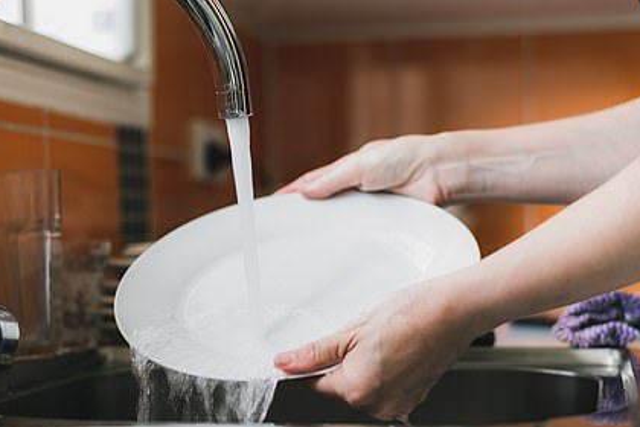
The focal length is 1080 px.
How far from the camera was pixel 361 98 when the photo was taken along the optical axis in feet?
7.21

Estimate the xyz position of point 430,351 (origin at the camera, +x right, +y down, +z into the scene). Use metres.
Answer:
(0.08, 0.10, 0.76)

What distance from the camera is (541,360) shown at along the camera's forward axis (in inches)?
40.1

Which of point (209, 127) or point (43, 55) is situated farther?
point (209, 127)

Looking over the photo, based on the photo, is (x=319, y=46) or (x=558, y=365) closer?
(x=558, y=365)

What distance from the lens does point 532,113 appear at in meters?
2.14

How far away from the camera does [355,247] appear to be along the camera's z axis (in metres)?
1.03

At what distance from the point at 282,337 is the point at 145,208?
0.67 m

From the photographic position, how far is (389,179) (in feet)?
3.50

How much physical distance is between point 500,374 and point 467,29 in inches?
49.1

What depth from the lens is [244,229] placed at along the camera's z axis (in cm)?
86

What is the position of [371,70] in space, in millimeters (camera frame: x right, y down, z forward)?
(103, -289, 2193)

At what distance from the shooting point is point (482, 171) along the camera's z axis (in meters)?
1.09

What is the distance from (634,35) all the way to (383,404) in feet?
4.96

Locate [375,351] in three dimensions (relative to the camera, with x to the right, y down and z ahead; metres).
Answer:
(0.04, 0.10, 0.76)

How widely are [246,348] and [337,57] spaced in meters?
1.42

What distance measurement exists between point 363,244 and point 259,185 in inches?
42.5

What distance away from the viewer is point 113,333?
43.8 inches

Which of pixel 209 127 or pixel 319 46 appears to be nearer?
pixel 209 127

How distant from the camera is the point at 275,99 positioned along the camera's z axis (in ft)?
7.31

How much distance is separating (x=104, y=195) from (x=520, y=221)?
103 centimetres

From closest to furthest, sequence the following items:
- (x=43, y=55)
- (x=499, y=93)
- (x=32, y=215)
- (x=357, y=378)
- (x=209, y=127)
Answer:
1. (x=357, y=378)
2. (x=32, y=215)
3. (x=43, y=55)
4. (x=209, y=127)
5. (x=499, y=93)

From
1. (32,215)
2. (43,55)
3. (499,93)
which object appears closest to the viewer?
(32,215)
